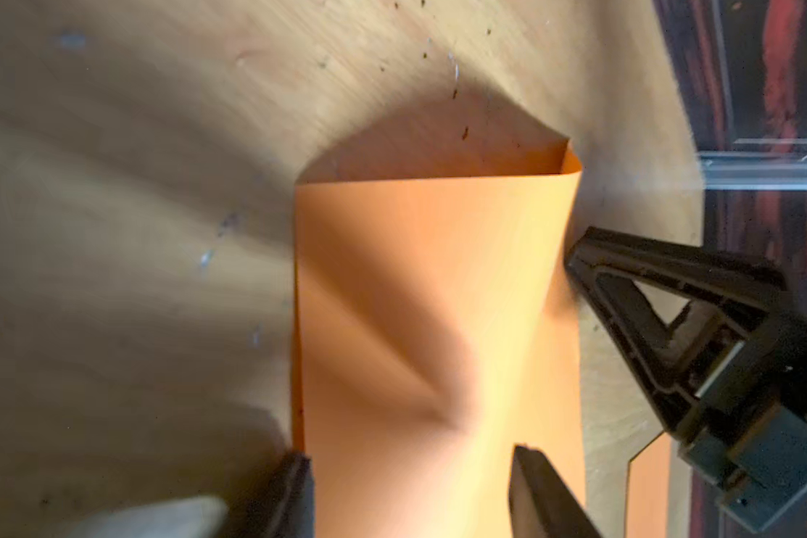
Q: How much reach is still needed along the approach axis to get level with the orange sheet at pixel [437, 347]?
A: 4.0 centimetres.
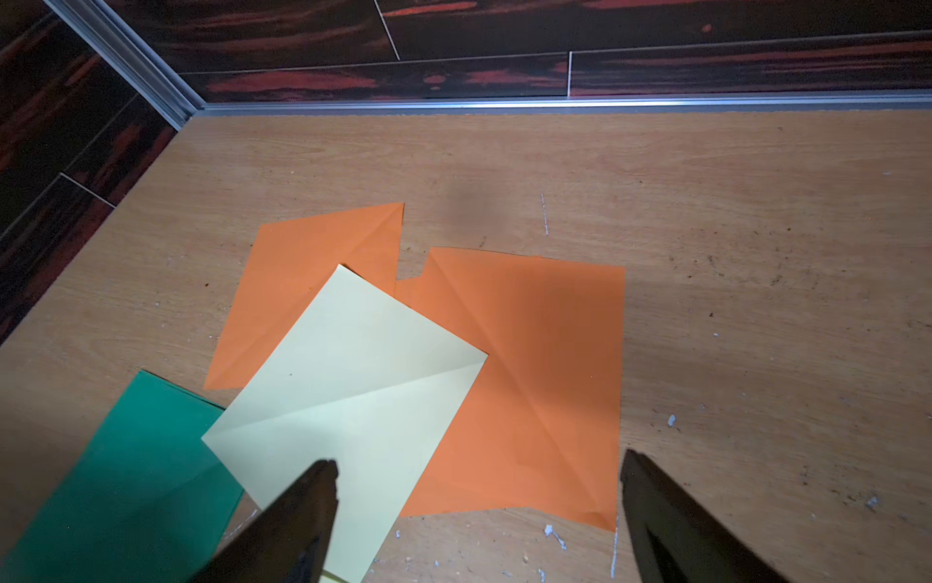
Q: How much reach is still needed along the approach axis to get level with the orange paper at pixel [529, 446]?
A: 10.7 centimetres.
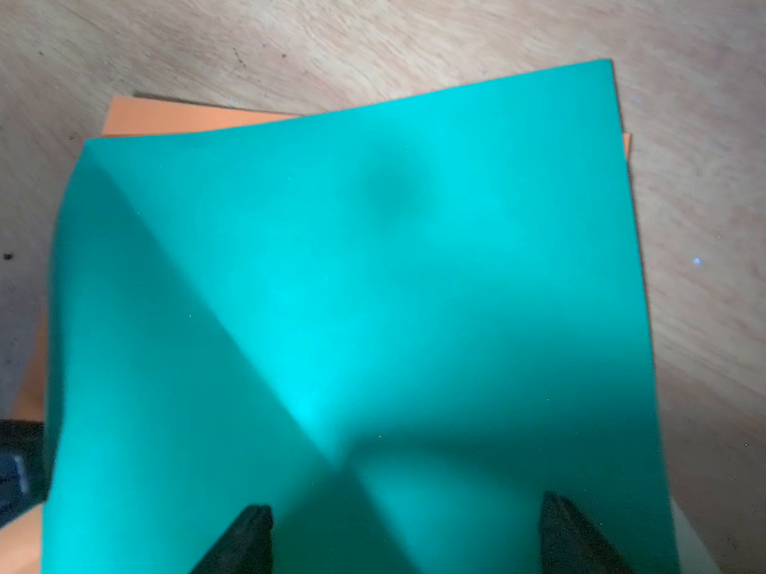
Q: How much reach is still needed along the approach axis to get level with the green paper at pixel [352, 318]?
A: 3.9 centimetres.
